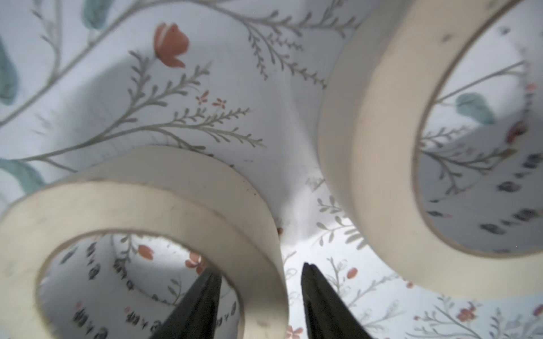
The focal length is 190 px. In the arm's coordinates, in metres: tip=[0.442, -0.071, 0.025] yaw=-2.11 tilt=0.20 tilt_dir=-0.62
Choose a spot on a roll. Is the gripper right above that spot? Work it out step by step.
Roll: pixel (138, 191)
Where the gripper would land: (264, 274)
Offset right in the image ≈ -0.041 m
Offset up in the image ≈ 0.051 m
Image right, in the arm's axes = (cos(yaw), sin(yaw)) = (cos(-2.11), sin(-2.11)) = (-0.513, -0.858)
Image up, in the arm's axes = (-sin(yaw), cos(yaw)) = (0.858, -0.513)
Move = offset right × image right + offset up × image up = -0.041 × (-0.513, -0.858) + 0.051 × (0.858, -0.513) = (0.065, 0.009) m
Target = tip + move = (0.442, -0.071) + (0.065, 0.009) = (0.507, -0.062) m
Length of the move = √(0.065² + 0.009²) = 0.066 m
Lined up (within 0.02 m)? 0.066 ≥ 0.02, so no
